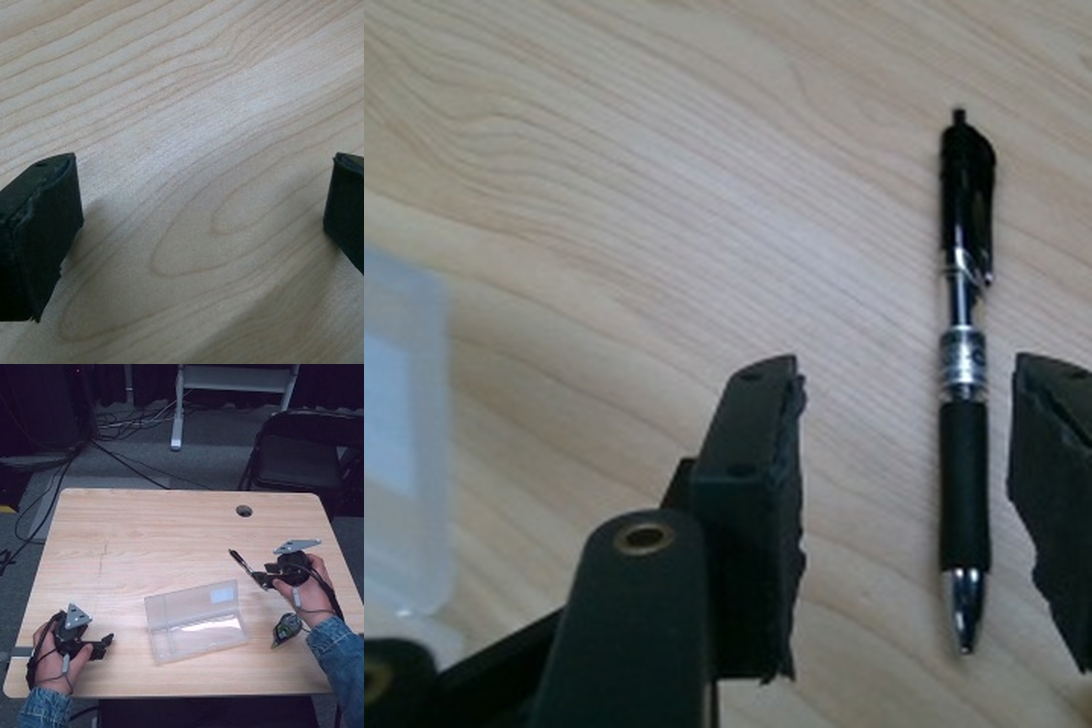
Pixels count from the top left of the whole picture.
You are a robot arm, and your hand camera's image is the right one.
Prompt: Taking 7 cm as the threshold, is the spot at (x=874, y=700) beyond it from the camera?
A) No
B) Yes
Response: B) Yes

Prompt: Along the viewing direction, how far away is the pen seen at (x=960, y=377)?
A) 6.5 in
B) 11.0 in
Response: A) 6.5 in

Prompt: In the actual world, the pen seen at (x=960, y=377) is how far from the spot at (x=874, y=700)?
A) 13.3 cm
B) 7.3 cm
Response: B) 7.3 cm

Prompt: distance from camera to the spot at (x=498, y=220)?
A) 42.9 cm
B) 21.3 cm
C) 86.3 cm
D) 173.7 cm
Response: B) 21.3 cm

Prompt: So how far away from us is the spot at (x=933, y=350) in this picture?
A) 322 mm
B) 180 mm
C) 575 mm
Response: B) 180 mm

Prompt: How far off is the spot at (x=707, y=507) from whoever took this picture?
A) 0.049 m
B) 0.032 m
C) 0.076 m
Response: C) 0.076 m

